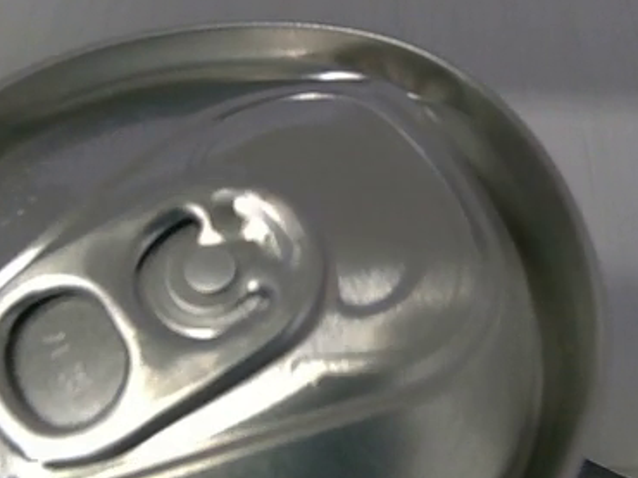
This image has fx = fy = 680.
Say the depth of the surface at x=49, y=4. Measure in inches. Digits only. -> 10.1
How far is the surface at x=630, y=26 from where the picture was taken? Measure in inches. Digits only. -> 9.7
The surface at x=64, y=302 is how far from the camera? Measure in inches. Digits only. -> 2.3
